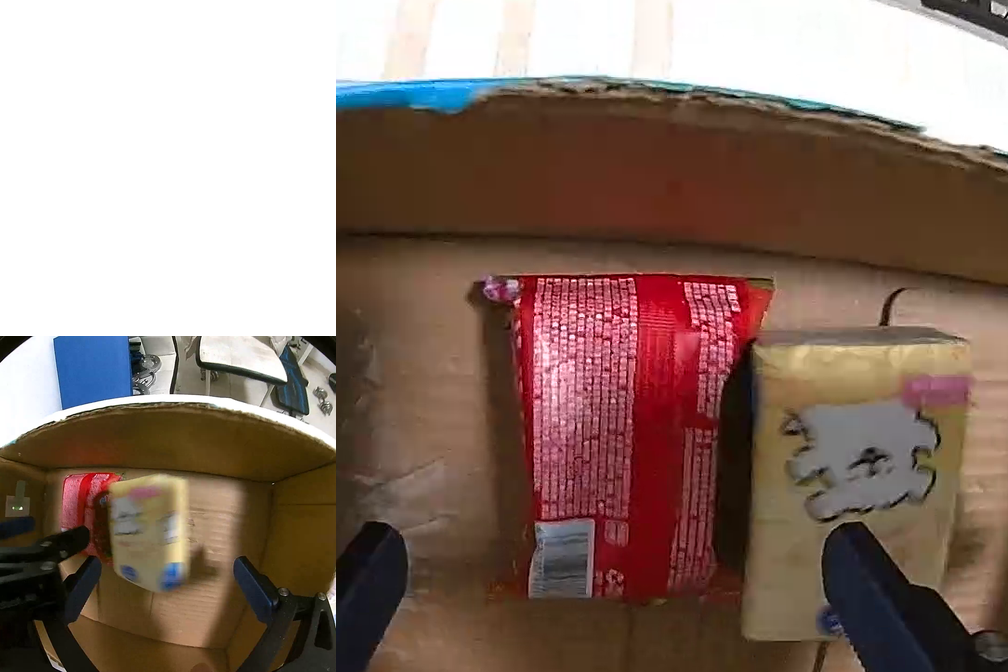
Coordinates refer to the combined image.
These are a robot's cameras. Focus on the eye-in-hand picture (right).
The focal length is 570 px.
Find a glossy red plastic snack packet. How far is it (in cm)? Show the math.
Position in the image: (616, 433)
Endpoints: (627, 274), (627, 598)
Apparent size = 598 - 274 = 324 px
Real size ~ 9.1 cm
Depth = focal length * real size / apparent size = 570 * 9.1 / 324 = 16.0 cm
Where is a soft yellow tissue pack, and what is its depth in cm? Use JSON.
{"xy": [858, 479], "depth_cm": 13.9}
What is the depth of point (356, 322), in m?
0.164
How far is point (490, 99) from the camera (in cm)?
6.4
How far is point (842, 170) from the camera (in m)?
0.083
